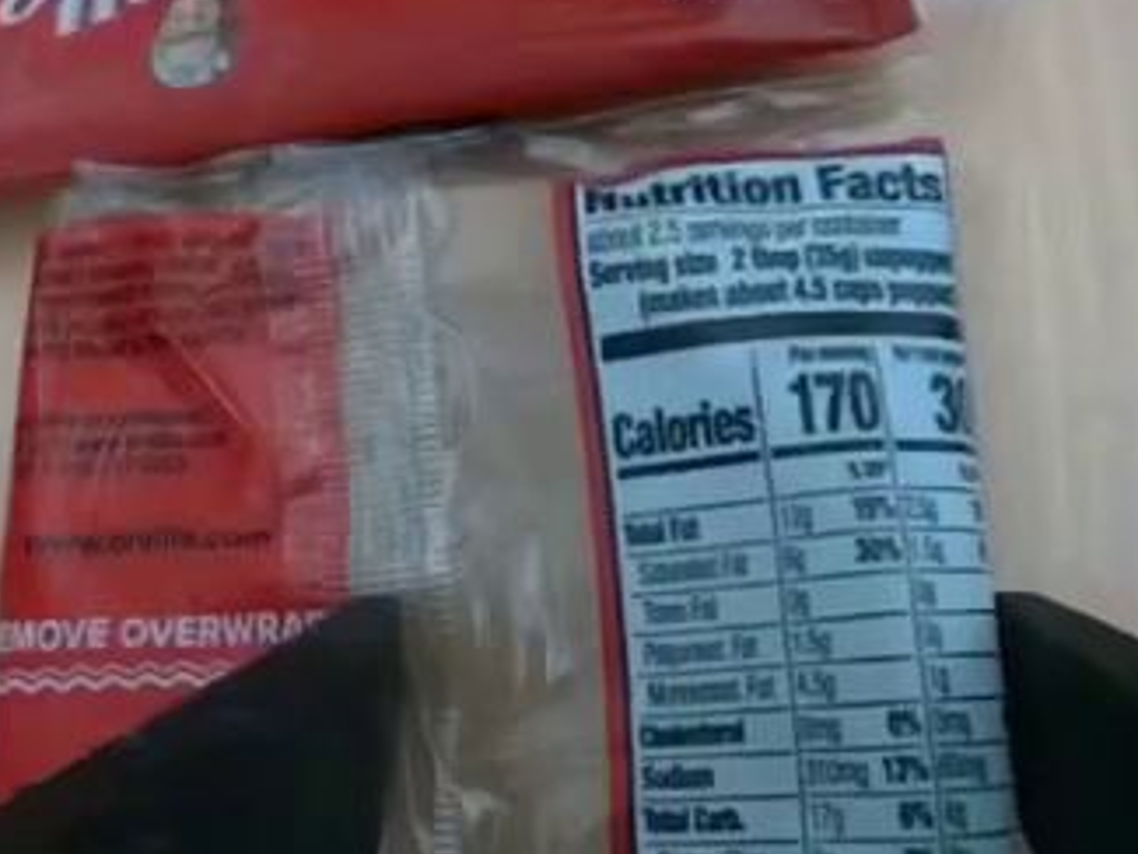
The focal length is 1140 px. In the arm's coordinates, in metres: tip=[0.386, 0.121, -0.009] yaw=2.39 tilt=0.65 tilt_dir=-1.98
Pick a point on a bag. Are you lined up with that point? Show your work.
Bag: pixel (502, 509)
Where the gripper would land if lowered vertically: (689, 637)
Error right in the picture ≈ -0.017 m
Error up in the picture ≈ 0.012 m
Picture right, in the arm's axes = (cos(yaw), sin(yaw)) = (cos(2.39), sin(2.39)) = (-0.731, 0.683)
Picture up, in the arm's axes = (-sin(yaw), cos(yaw)) = (-0.683, -0.731)
Move = error right × picture right + error up × picture up = -0.017 × (-0.731, 0.683) + 0.012 × (-0.683, -0.731) = (0.004, -0.020) m
Goal = tip + move = (0.386, 0.121) + (0.004, -0.020) = (0.390, 0.101) m
Distance to move = √(0.004² + (-0.020)²) = 0.02040 m
Lined up (within 0.02 m)? 0.02040 ≥ 0.02, so no
